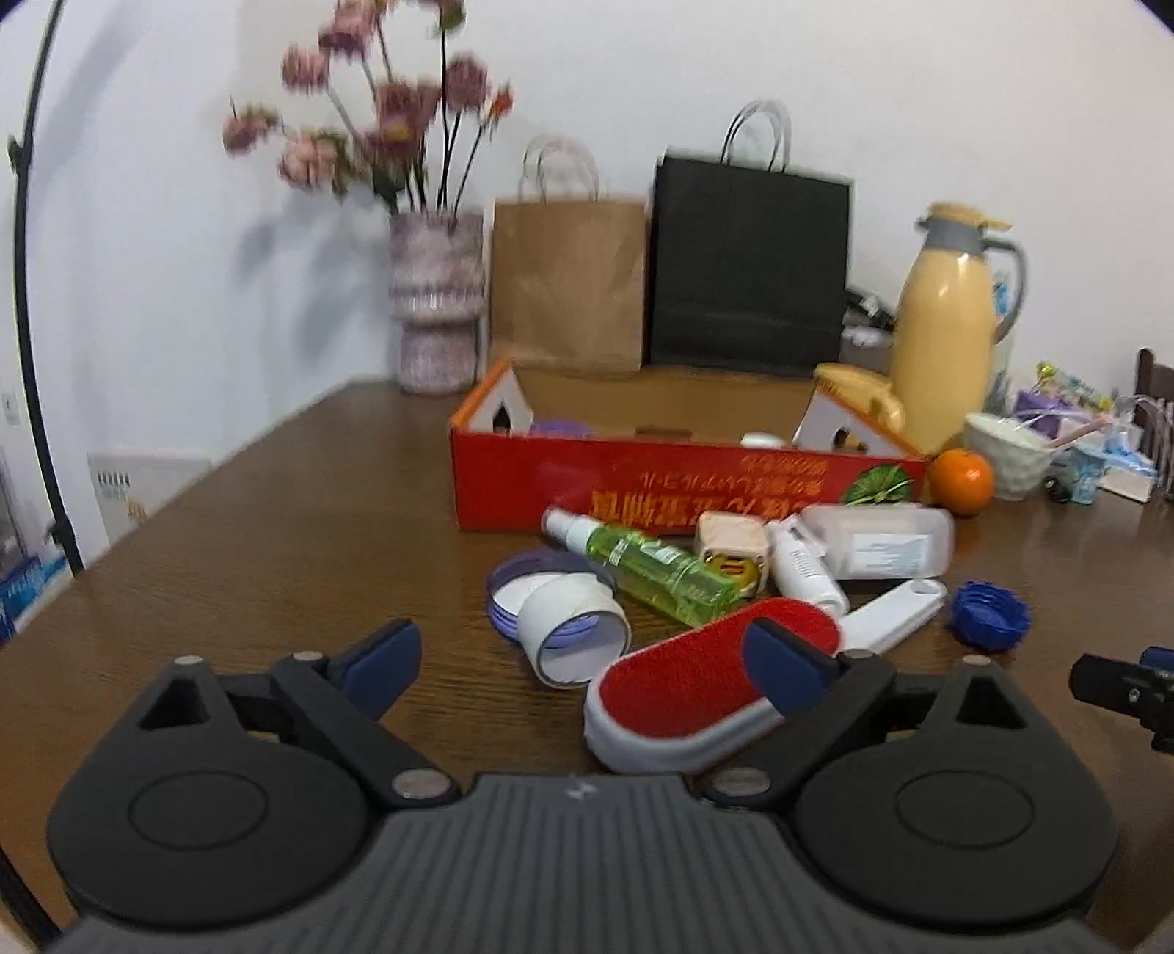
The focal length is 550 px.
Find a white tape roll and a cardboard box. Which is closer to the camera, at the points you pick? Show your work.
White tape roll: pixel (569, 597), depth ≈ 22.6 cm
Cardboard box: pixel (662, 459), depth ≈ 33.4 cm
Compare the depths: 22.6 < 33.4
Closer to the camera: white tape roll
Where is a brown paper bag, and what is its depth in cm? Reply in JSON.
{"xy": [569, 260], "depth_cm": 67.3}
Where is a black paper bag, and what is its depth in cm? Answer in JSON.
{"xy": [748, 276], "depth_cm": 62.7}
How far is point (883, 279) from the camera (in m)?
0.718
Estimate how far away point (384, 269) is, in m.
0.738
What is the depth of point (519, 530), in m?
0.362
